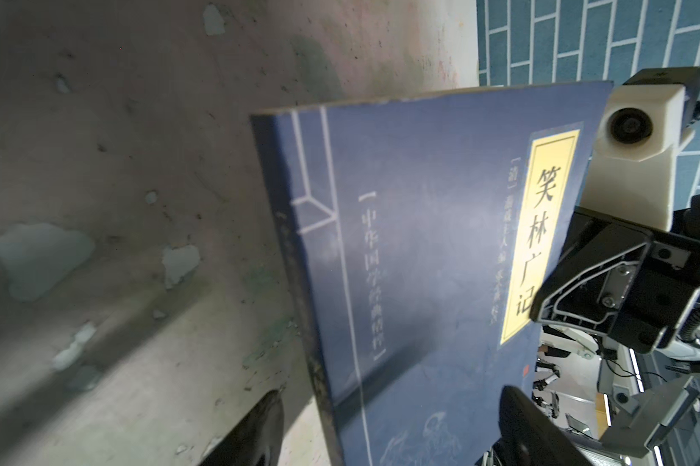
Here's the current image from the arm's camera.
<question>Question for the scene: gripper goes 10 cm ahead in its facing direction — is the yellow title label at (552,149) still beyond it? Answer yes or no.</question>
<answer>No.</answer>
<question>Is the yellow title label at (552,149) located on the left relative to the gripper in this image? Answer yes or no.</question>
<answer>No.</answer>
